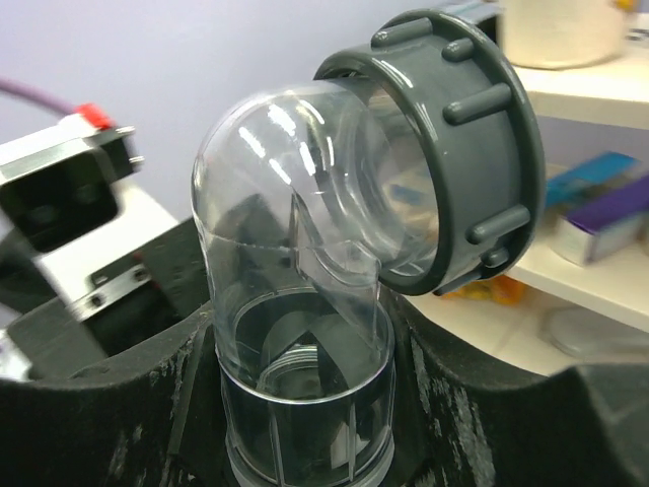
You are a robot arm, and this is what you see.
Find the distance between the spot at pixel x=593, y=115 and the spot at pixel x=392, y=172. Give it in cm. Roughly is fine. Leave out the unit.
32
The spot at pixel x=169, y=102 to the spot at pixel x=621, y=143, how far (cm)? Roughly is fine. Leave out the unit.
69
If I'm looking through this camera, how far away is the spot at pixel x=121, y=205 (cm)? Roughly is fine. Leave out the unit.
18
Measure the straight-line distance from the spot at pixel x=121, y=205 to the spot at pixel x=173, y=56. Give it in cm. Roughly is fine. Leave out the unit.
39
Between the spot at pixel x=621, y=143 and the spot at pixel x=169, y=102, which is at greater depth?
spot at pixel x=621, y=143
